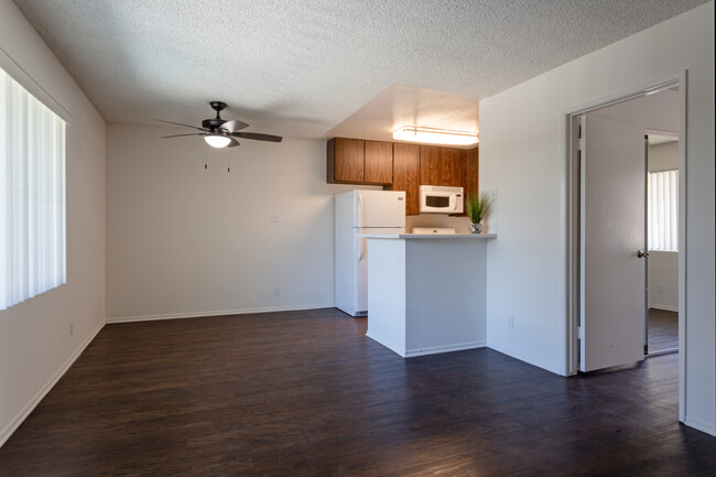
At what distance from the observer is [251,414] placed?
2.46 meters

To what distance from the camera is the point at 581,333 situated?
3.16m

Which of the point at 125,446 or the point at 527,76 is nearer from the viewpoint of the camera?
the point at 125,446

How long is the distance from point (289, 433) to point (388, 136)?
4.30 metres

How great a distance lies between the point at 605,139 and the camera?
10.5 ft

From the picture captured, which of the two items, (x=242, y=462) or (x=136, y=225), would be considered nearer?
(x=242, y=462)

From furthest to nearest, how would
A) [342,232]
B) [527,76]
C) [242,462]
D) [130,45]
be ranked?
[342,232], [527,76], [130,45], [242,462]

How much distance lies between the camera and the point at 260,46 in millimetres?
2857

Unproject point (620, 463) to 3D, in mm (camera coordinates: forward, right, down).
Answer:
(1928, 1263, 1080)

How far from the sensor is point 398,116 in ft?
15.2

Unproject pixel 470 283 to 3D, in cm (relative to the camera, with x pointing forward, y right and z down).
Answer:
(384, 108, 43)

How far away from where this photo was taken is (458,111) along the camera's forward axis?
4.48 meters

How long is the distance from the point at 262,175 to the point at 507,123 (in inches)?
131

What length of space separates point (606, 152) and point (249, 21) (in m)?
2.84

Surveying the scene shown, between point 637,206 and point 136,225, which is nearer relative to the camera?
point 637,206

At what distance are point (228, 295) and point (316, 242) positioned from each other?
1430 mm

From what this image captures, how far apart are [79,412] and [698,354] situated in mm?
3683

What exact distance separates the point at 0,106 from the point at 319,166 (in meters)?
4.05

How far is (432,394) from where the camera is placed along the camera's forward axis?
2748 millimetres

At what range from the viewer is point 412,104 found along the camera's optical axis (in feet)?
13.8

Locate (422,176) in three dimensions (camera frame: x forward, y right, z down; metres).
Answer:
(6.16, 0.99, -0.95)

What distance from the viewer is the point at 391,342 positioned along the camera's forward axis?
12.5 ft

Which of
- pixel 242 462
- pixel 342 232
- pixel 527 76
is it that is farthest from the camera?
pixel 342 232
